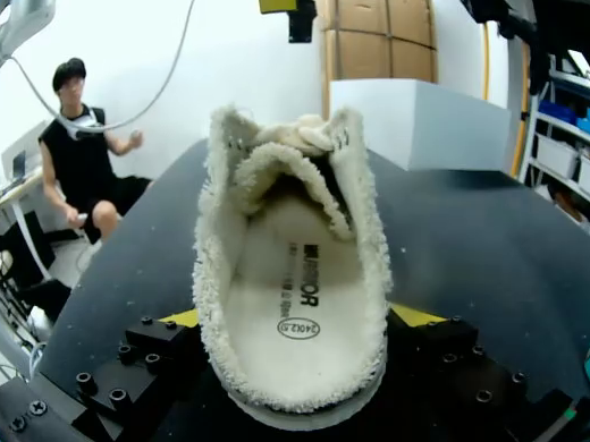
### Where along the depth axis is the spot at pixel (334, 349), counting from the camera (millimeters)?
~78 mm.

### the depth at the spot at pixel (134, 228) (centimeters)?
~21.3 cm.

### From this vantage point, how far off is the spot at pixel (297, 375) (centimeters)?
~6.8 cm.

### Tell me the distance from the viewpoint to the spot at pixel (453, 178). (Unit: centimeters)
~30.9 cm.

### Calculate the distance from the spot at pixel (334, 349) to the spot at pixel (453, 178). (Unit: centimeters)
~34.5 cm.

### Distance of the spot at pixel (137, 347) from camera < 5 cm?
Nope.

